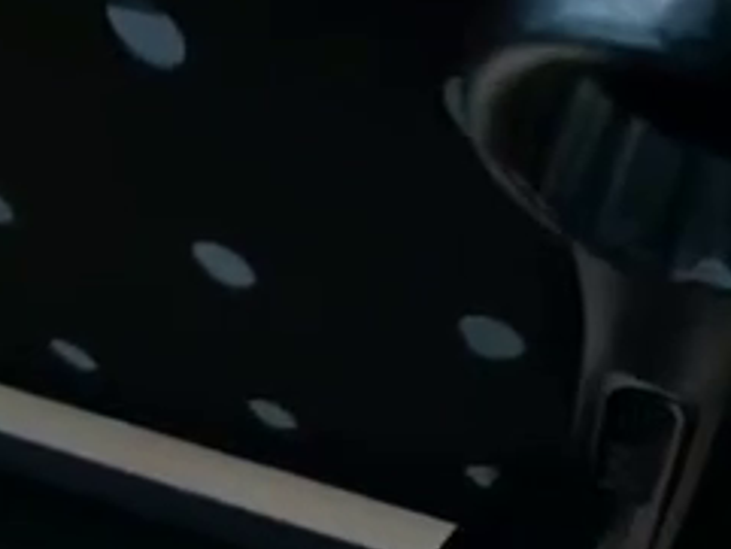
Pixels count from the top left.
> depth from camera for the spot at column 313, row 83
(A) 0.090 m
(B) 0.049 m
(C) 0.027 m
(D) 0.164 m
(A)
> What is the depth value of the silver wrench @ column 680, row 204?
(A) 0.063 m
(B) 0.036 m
(A)
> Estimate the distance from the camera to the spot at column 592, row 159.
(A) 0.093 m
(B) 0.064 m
(B)
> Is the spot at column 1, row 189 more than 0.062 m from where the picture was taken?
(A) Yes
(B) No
(A)
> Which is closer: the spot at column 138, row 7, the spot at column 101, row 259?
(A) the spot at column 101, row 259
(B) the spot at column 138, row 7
(B)
